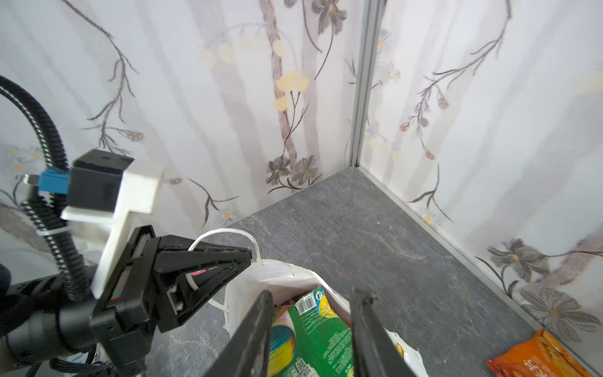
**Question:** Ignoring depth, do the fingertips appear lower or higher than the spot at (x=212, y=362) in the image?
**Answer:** higher

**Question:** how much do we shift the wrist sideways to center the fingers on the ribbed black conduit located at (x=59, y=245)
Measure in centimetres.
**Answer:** left: 15.8cm

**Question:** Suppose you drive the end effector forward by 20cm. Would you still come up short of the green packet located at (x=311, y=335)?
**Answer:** no

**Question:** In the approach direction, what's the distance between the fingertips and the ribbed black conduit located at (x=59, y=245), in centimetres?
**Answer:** 4.4cm

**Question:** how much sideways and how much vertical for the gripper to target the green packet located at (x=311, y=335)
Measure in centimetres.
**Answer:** right: 0.4cm, down: 21.9cm

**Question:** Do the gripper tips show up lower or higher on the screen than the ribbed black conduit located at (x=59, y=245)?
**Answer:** lower

